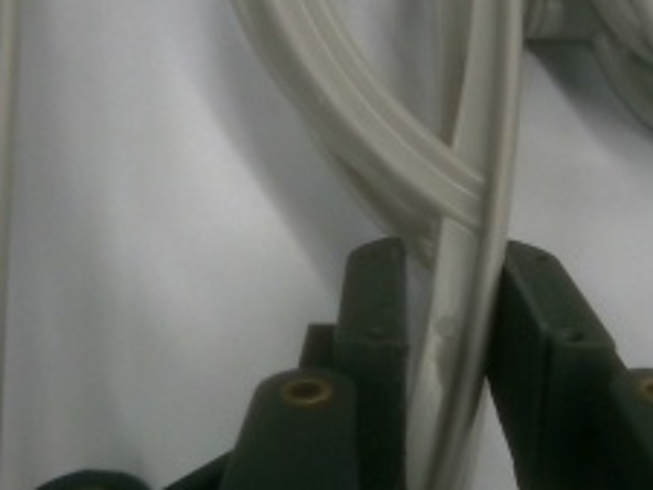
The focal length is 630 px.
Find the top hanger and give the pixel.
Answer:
(355, 102)

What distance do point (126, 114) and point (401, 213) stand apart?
6.9 cm

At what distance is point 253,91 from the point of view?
0.139 meters

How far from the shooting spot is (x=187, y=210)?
133mm

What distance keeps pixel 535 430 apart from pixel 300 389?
0.029 m

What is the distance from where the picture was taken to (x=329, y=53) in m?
0.092

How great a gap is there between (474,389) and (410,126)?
39 millimetres

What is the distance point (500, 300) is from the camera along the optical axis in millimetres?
88

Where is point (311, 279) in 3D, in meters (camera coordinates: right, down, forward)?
(-0.003, 0.007, 0.131)

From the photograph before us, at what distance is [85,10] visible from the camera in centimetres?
14.0

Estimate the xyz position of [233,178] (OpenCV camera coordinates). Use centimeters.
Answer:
(-1.9, -1.4, 13.5)

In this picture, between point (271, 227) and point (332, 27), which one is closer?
point (332, 27)

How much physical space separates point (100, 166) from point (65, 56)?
0.025 m

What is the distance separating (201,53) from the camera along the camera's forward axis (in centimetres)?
13.9

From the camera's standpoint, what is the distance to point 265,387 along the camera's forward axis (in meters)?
0.070

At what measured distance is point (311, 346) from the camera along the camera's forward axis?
0.084 m

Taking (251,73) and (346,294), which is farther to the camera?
(251,73)

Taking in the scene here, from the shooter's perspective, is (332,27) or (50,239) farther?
(50,239)
